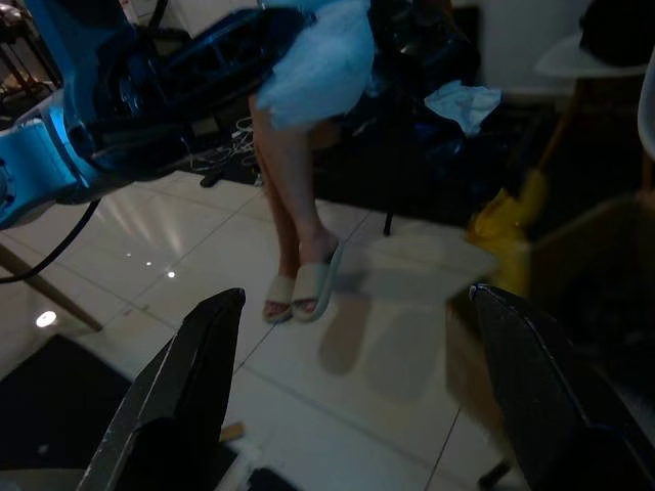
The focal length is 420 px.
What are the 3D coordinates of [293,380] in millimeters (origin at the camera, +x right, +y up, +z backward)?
(-80, -321, -946)

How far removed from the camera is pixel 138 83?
175 mm

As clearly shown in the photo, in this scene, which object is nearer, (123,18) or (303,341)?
(123,18)

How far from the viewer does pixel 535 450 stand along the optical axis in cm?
7.6

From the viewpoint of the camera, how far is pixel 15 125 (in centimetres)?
22.1

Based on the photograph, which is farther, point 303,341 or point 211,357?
point 303,341

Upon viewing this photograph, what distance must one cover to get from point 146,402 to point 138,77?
152 millimetres

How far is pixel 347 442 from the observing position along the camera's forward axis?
0.832 metres

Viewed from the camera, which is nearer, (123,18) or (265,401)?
(123,18)

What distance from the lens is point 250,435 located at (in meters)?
0.870

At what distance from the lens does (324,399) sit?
90.3 cm

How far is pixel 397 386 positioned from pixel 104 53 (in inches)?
34.00

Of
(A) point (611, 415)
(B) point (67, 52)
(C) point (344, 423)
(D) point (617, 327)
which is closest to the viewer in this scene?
(A) point (611, 415)

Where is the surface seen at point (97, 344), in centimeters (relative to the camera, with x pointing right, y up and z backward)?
(-61.4, -27.9, -109.8)

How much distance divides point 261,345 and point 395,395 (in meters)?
0.341

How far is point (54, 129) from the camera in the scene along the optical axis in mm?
207

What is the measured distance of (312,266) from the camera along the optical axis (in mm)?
932

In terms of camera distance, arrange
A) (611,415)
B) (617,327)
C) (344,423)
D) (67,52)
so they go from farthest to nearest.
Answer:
(344,423)
(617,327)
(67,52)
(611,415)

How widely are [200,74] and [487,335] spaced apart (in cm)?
14.6

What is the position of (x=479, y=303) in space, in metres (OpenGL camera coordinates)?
(0.038, -0.016, -0.105)

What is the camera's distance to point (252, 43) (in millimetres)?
161

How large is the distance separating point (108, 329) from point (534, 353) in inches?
49.16

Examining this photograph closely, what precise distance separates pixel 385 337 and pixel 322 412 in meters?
0.221
